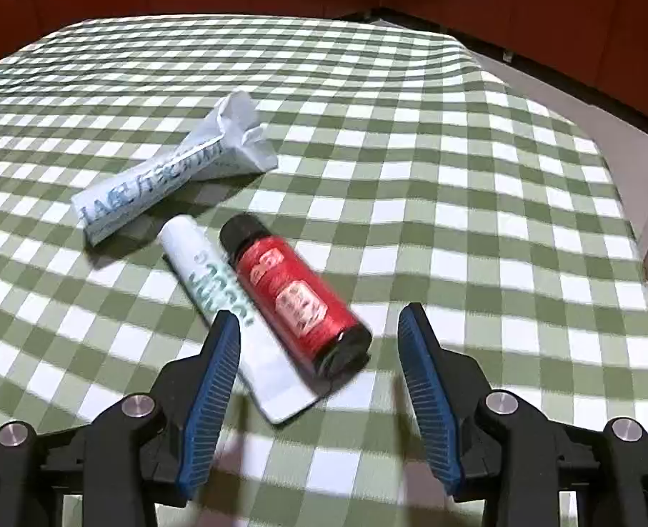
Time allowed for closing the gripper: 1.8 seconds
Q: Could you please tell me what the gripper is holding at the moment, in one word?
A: Nothing
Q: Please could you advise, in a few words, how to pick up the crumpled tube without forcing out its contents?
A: Grip gently, without squeezing
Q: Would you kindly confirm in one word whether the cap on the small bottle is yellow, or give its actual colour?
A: Black
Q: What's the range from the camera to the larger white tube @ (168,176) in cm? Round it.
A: 18 centimetres.
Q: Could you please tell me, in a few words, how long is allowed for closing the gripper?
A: 1.8 seconds
